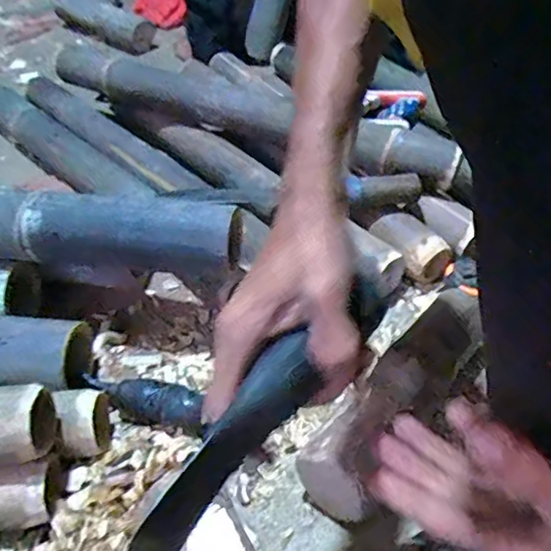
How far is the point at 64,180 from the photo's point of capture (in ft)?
2.70

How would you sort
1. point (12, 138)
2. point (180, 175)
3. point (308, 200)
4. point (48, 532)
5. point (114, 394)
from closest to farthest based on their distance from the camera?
point (308, 200), point (48, 532), point (114, 394), point (180, 175), point (12, 138)

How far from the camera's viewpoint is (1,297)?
1.828ft

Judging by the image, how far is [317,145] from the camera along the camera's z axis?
0.970 ft

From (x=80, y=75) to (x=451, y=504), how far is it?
92.4cm

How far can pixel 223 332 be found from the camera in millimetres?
267

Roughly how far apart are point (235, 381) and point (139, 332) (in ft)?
1.15

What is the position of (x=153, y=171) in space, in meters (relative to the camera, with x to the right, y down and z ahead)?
(-0.160, -0.137, 0.738)

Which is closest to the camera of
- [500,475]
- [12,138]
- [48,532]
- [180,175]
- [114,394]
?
[500,475]

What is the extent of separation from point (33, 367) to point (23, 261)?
0.385 ft

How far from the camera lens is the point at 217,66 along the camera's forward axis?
3.245ft

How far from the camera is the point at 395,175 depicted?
0.69 m

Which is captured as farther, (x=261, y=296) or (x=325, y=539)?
(x=325, y=539)

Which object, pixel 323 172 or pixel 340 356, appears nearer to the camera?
pixel 340 356

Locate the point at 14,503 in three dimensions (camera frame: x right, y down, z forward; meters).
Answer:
(-0.192, 0.168, 0.412)

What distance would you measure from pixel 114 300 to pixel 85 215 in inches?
5.29

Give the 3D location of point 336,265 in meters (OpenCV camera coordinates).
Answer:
(0.028, -0.005, 0.260)

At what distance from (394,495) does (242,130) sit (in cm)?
62.9

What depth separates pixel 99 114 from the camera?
931 mm

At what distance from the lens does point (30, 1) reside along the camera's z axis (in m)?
1.41

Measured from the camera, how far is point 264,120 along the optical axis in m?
0.84

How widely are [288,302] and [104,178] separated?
20.79 inches
